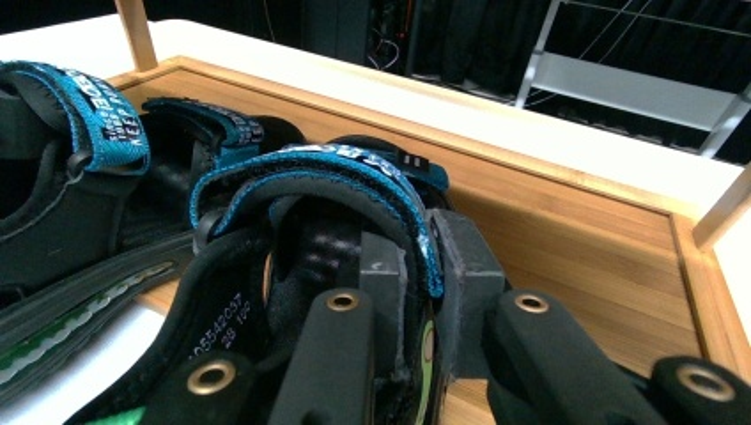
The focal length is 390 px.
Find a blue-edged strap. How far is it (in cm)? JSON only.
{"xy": [103, 128], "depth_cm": 11.6}
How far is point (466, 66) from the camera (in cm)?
221.0
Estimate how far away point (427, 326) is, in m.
0.088
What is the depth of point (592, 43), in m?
1.772
